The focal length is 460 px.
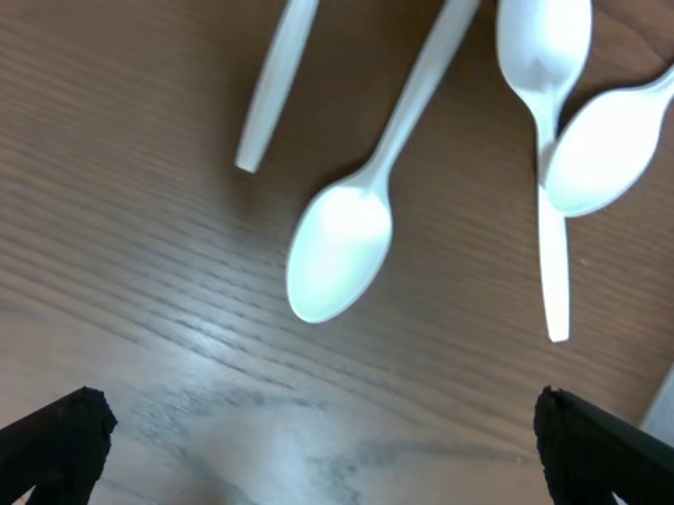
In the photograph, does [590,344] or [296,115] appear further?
[590,344]

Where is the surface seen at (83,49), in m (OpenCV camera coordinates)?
(-0.100, -0.080, 0.175)

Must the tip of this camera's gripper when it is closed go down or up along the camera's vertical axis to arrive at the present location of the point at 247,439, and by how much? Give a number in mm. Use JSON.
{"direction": "down", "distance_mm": 54}

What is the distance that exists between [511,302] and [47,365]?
0.211 meters

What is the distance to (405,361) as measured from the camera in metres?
0.211

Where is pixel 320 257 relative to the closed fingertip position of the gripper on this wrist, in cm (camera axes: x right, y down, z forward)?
(-0.2, -3.2, 9.2)

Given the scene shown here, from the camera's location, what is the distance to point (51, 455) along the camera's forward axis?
0.075 meters

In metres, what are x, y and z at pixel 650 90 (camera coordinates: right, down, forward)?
(0.129, -0.067, 0.192)

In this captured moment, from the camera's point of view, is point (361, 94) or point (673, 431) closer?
point (361, 94)

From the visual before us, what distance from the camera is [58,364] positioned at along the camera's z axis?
19.8 cm

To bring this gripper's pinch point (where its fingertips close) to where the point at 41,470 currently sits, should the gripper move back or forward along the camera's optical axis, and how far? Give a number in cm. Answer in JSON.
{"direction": "back", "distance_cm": 2.2}

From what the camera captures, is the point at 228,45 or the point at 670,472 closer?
the point at 670,472

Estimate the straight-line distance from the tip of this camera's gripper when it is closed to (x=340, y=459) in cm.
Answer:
13.9

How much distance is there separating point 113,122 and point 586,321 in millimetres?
226

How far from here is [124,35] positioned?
175 mm

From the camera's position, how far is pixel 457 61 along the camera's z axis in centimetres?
18.8

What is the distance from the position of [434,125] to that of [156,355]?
157 mm

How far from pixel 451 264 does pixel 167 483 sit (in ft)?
0.554

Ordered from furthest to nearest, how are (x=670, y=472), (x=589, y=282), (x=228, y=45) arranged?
(x=589, y=282)
(x=228, y=45)
(x=670, y=472)

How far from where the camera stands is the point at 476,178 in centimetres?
19.8

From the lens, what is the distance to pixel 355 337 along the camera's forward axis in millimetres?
207

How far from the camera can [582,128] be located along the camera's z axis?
0.615 ft

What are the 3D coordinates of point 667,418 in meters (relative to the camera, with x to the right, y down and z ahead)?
(0.162, 0.082, 0.228)

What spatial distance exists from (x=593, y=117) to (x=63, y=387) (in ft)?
0.840

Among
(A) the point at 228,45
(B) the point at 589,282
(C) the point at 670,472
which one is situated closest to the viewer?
(C) the point at 670,472

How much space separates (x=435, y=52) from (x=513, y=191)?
67mm

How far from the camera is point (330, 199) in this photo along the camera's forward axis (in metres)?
0.187
